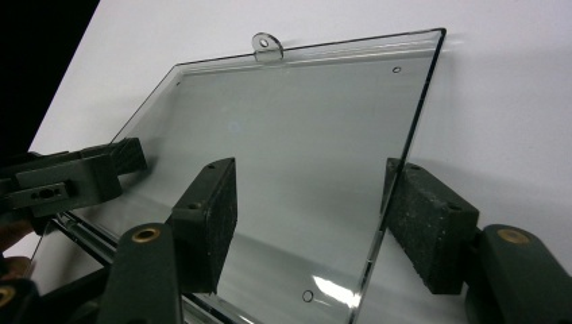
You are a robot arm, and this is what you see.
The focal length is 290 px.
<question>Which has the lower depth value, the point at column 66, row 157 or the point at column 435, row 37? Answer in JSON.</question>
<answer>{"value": "point at column 435, row 37"}</answer>
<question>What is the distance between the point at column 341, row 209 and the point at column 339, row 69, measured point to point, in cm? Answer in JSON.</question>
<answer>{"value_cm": 6.9}</answer>
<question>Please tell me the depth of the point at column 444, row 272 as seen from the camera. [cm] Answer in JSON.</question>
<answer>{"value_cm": 6.7}</answer>
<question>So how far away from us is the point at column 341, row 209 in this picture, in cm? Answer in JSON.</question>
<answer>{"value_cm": 12.1}</answer>
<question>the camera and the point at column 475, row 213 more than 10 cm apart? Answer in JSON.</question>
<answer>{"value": false}</answer>
